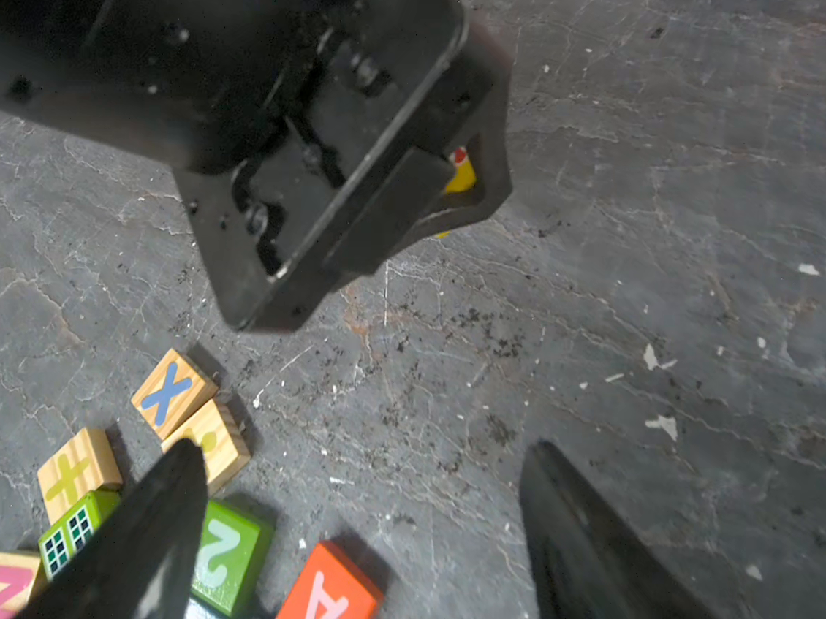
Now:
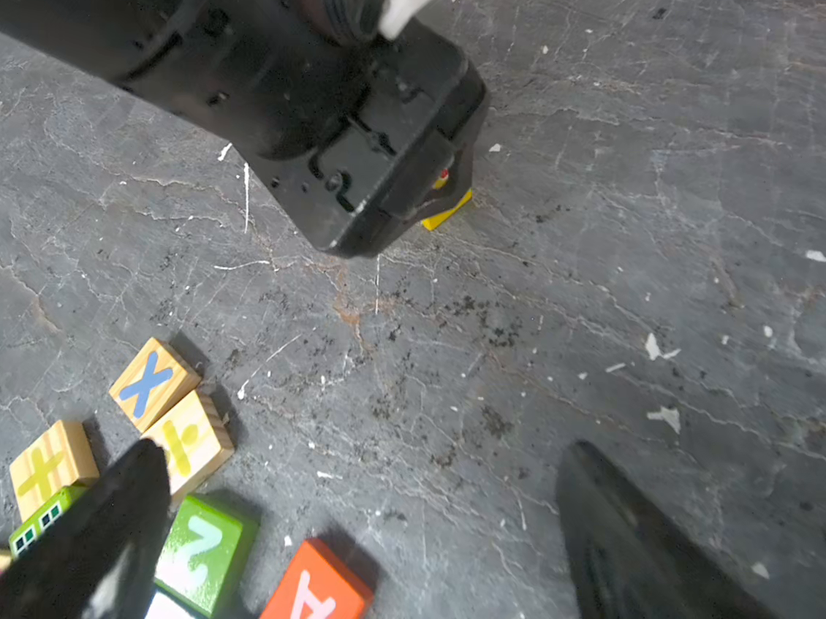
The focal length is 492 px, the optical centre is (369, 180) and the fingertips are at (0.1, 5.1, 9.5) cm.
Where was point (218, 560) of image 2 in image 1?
[236, 562]
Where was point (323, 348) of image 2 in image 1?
[334, 359]
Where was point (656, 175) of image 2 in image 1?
[654, 190]
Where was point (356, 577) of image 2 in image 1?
[368, 578]
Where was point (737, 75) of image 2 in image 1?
[732, 93]
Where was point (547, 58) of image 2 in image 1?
[548, 76]
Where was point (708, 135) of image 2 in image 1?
[704, 152]
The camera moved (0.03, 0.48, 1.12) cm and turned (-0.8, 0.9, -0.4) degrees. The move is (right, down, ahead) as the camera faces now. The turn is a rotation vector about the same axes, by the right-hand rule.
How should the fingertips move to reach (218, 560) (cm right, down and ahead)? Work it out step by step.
Same point in image 1: (236, 562)
Lens distortion: small
Corrected for the turn = (236, 562) rotated by (0.8, -0.9, 0.4) degrees = (227, 552)
Parallax in x = 227 - 218 = 9 px, too small to triangulate
Depth ~ 18.8 cm
Right of the camera ~ -5.8 cm
Down from the camera ~ 13.6 cm
From the fingertips = (right, down, depth) - fingertips = (-5.8, 13.6, 18.8) - (0.1, 5.1, 9.5) = (-5.9, 8.5, 9.3) cm
Is that point where the fingertips would close? no
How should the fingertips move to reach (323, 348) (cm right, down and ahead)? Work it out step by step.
Same point in image 1: (334, 359)
Lens distortion: small
Corrected for the turn = (334, 359) rotated by (0.8, -0.9, 0.4) degrees = (325, 351)
Parallax in y = 351 - 348 = 3 px, too small to triangulate
Depth ~ 23.2 cm
Right of the camera ~ -2.2 cm
Down from the camera ~ 7.4 cm
From the fingertips = (right, down, depth) - fingertips = (-2.2, 7.4, 23.2) - (0.1, 5.1, 9.5) = (-2.3, 2.3, 13.7) cm
Is that point where the fingertips would close? no
